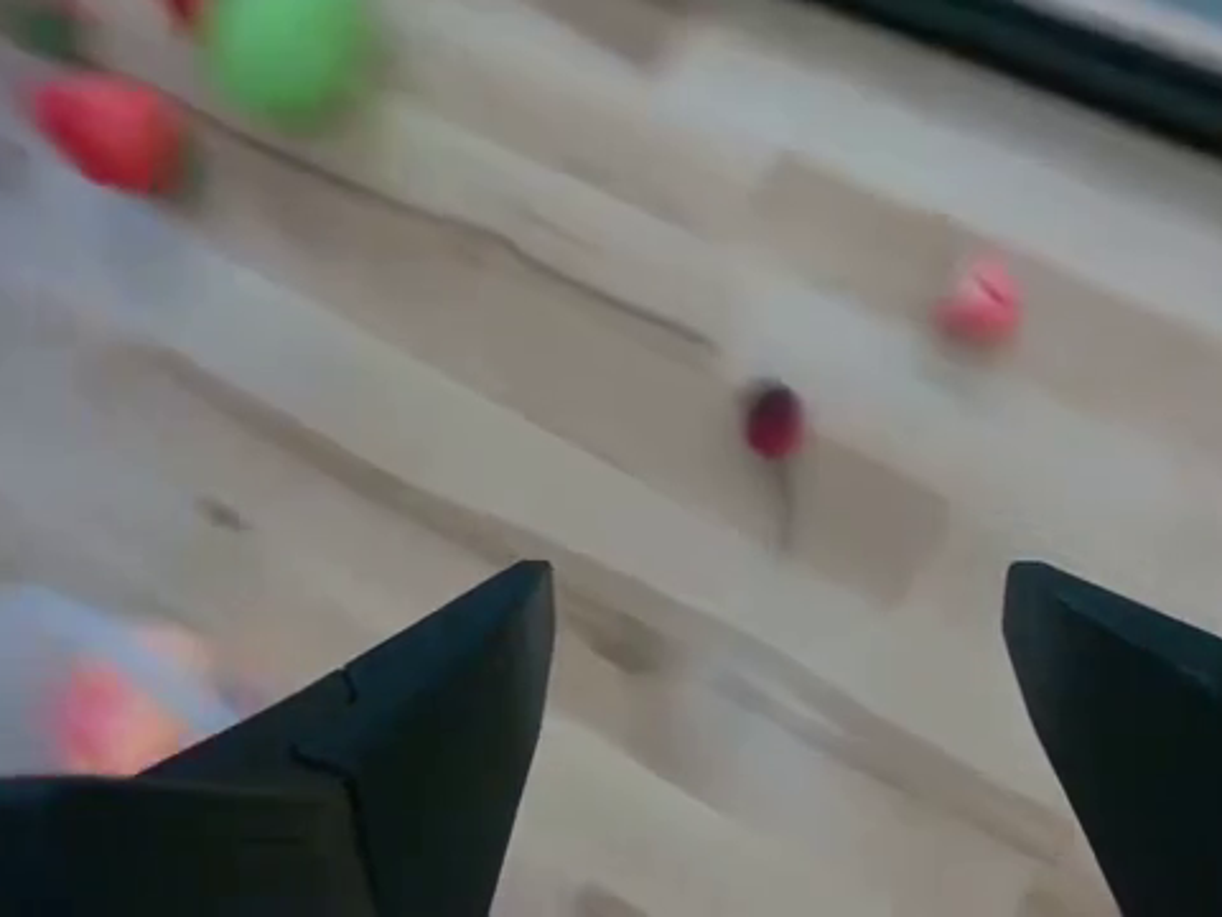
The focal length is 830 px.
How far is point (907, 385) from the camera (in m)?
0.285
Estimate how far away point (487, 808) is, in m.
0.083
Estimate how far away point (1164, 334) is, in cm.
27.1
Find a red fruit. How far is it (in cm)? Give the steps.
Pixel: (113, 126)
Endpoints: (93, 179), (123, 79)
Apparent size = sqrt((123 - 93)^2 + (179 - 79)^2) = 104 px
Actual size ≈ 4.0 cm
Distance = focal length * actual size / apparent size = 830 * 4.0 / 104 = 31.9 cm
